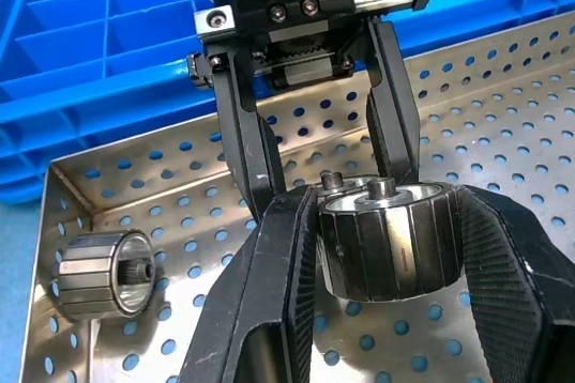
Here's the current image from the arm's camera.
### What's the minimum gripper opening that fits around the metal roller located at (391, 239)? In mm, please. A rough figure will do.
30mm

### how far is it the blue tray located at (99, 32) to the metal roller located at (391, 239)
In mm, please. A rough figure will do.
260mm

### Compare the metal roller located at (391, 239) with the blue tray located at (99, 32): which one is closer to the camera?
the metal roller

